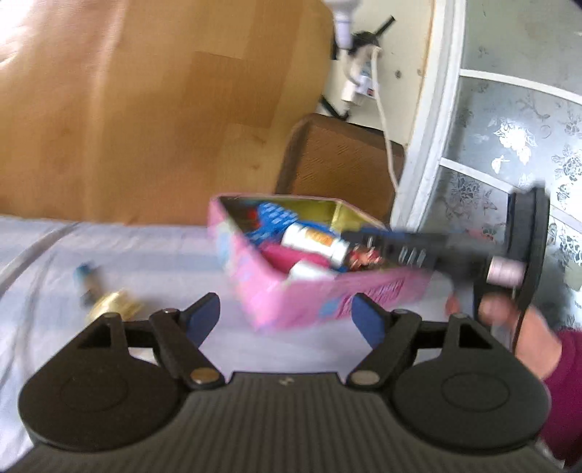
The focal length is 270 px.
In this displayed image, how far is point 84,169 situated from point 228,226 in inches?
11.63

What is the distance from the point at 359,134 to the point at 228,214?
1.120ft

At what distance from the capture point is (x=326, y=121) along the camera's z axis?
52.7 centimetres

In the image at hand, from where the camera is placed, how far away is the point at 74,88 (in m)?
0.302

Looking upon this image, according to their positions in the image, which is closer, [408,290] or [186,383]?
[186,383]

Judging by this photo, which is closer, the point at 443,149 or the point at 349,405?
the point at 349,405

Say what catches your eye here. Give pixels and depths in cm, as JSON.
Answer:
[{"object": "pink tin", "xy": [291, 295], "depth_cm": 26.8}]

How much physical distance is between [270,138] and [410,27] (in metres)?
0.525

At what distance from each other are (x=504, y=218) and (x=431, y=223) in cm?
22.6

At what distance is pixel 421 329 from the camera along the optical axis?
0.085 m

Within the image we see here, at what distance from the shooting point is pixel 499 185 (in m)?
0.504

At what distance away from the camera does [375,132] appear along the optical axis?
0.602 meters

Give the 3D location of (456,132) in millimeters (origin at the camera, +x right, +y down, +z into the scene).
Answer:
(463, -279, 594)

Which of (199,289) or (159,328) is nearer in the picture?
(159,328)

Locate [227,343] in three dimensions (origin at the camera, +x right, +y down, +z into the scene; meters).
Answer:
(-0.055, 0.103, 0.243)

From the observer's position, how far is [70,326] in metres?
0.194

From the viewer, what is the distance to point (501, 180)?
498 mm

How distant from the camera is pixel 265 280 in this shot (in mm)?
270
